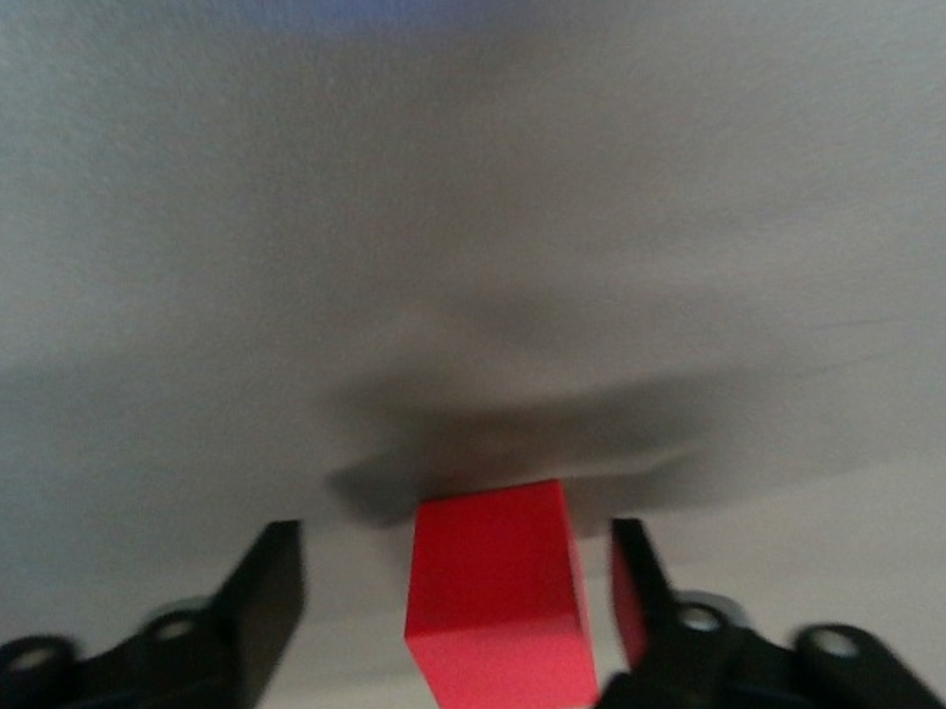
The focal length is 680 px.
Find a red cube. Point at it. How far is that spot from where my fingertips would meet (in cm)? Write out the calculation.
Where the fingertips would meet: pixel (455, 542), depth ≈ 16.4 cm
Red cube: pixel (498, 625), depth ≈ 13.7 cm
Ahead = object depth - fingertip depth = 13.7 - 16.4 = -2.7 cm
Right of the fingertips ≈ 1.0 cm
Down from the fingertips ≈ 0.7 cm
Distance = √(ahead² + right² + down²) = √((-2.7)² + 1.0² + 0.7²) = 3.0 cm
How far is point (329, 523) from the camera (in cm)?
16.5
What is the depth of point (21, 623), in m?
0.186
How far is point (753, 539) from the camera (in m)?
0.169
